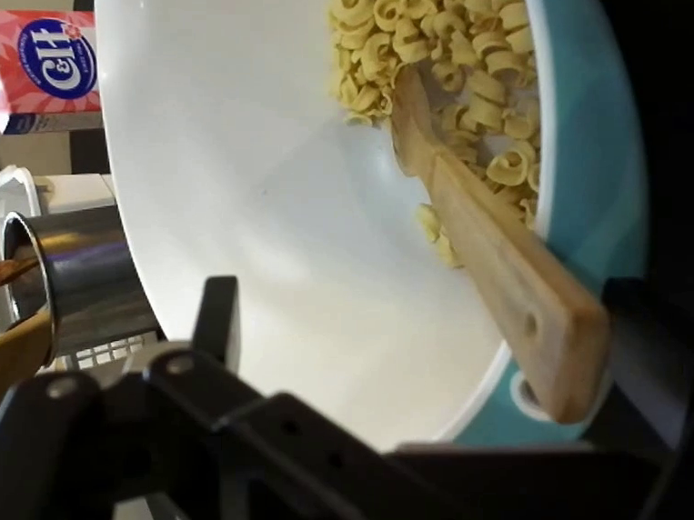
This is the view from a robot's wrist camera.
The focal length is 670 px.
The depth of the spot at x=232, y=225 is four hundred twenty-one millimetres.
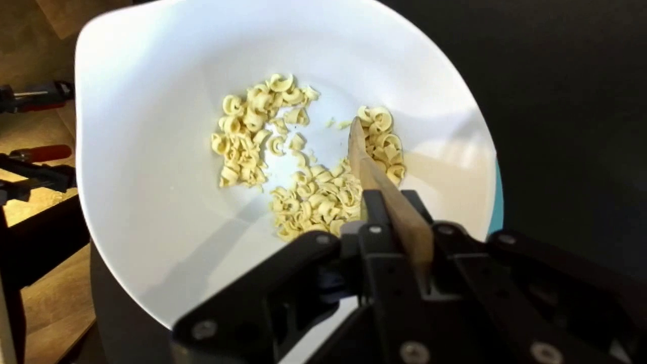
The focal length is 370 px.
The depth of the spot at x=523, y=44 is three hundred eighty-nine millimetres.
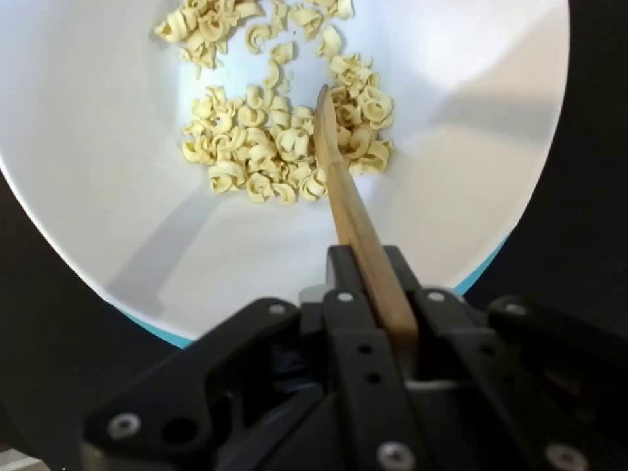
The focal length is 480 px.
The depth of the spot at x=489, y=356 is one hundred millimetres.
